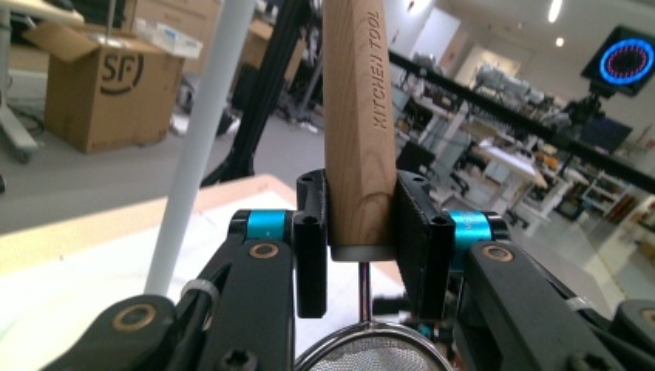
Along the camera's viewing axis, the spot at [179, 124] is 2.2m out.
Depth-wise, the spot at [445, 44] exceeds the spot at [292, 146] by 1.9m.
Comparing how far the spot at [437, 30] and the spot at [586, 161] are from the camera, the farther is the spot at [437, 30].
Of the pair the spot at [2, 147] and the spot at [413, 156], the one farther out is the spot at [413, 156].
